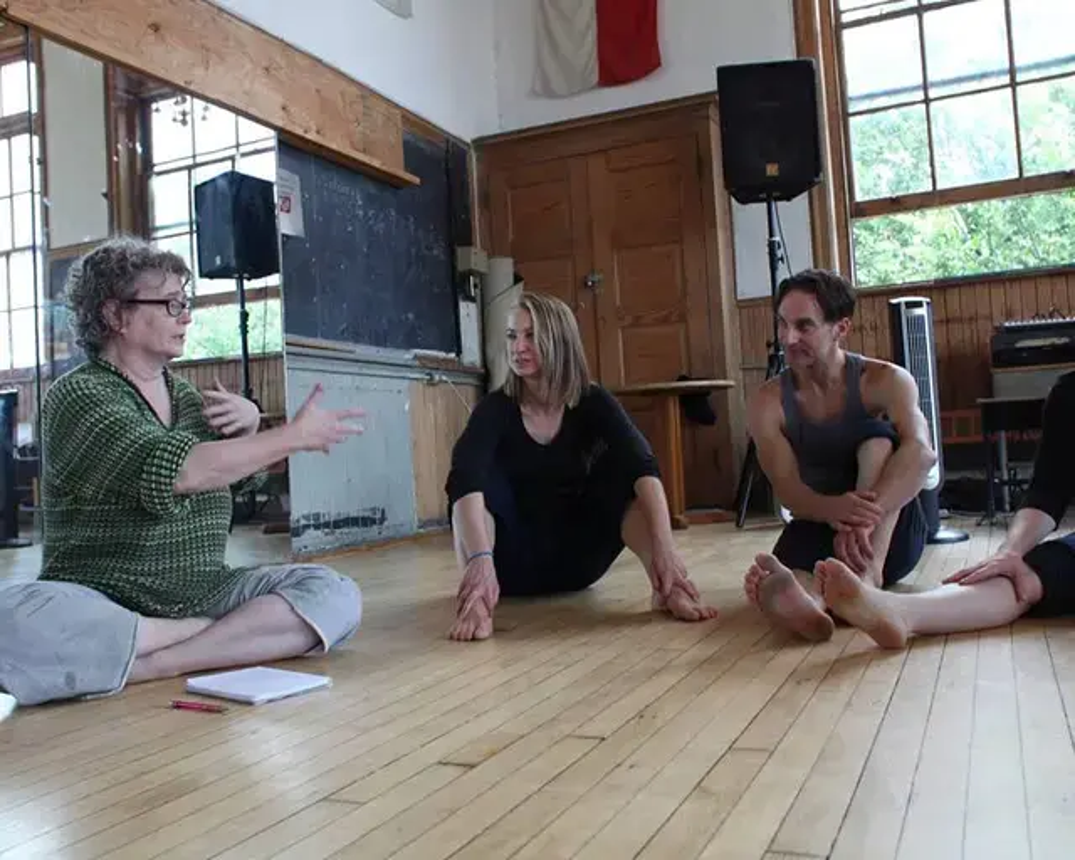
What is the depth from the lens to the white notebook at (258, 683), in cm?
178.1
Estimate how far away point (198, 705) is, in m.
1.67
